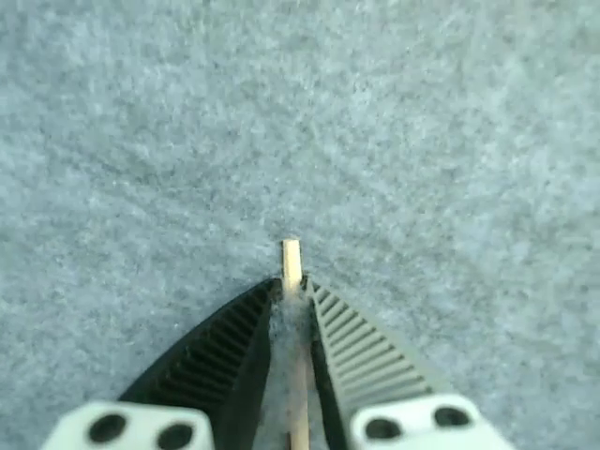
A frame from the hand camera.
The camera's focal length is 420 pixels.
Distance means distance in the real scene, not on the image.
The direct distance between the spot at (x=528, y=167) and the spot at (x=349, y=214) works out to 48 mm.
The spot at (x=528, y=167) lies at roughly 112 mm from the camera.
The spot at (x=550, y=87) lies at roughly 107 mm from the camera.
